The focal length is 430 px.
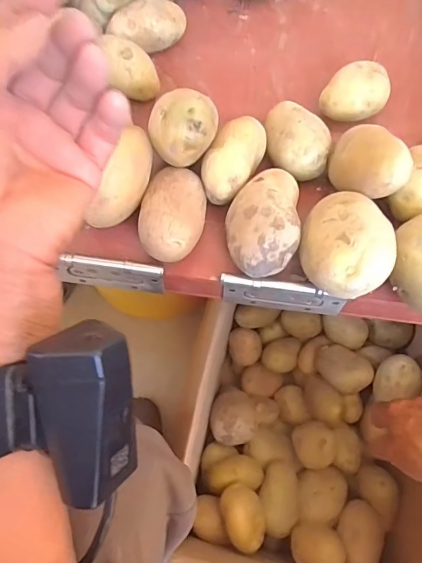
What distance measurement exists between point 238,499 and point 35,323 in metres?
0.382

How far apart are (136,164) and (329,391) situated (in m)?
0.407

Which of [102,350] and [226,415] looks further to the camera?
[226,415]

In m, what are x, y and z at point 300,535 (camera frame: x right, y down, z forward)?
(0.100, 0.284, 0.480)

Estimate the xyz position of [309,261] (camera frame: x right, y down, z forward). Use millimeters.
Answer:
(70, -14, 306)

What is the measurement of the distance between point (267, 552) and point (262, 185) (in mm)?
450

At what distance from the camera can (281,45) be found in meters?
0.452

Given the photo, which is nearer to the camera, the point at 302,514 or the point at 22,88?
the point at 22,88

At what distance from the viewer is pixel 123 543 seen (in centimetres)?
23.5

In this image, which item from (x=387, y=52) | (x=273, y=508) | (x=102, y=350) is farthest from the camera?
(x=273, y=508)

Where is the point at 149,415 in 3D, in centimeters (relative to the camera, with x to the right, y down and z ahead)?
(-9.3, 20.3, 65.3)

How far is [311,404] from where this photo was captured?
23.05 inches

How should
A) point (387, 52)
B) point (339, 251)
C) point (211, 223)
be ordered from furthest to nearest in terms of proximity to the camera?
point (387, 52), point (211, 223), point (339, 251)

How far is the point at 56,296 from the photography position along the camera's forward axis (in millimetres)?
188

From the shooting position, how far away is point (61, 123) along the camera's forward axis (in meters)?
0.211

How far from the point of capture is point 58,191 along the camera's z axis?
0.190 m

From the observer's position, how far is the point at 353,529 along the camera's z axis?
1.622 feet

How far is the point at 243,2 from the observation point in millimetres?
477

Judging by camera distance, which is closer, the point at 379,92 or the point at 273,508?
the point at 379,92

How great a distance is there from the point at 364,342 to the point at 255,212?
0.376 m

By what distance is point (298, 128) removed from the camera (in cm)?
34.8

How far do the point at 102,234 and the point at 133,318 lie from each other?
43.8 cm

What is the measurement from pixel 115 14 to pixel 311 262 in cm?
31.6
